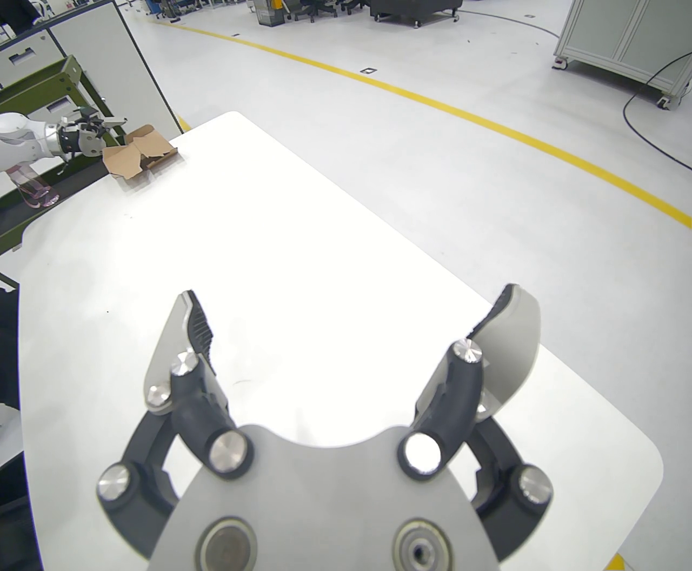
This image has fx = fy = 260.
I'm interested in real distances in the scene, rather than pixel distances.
est. distance the spot at <546, 57> to the spot at <420, 148>: 1.82 meters.
est. distance the spot at <314, 117> to the carton located at <138, 157>: 1.35 meters.
est. distance the spot at <556, 123> to the spot at <120, 322>: 2.29 meters.
